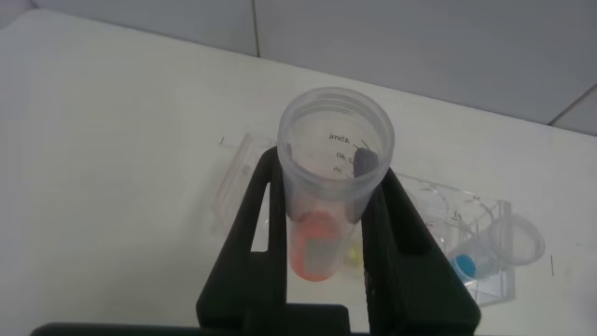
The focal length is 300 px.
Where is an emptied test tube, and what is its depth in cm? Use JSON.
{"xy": [337, 131], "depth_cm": 11.7}
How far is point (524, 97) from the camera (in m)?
0.37
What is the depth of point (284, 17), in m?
0.37
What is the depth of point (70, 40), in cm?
44.7
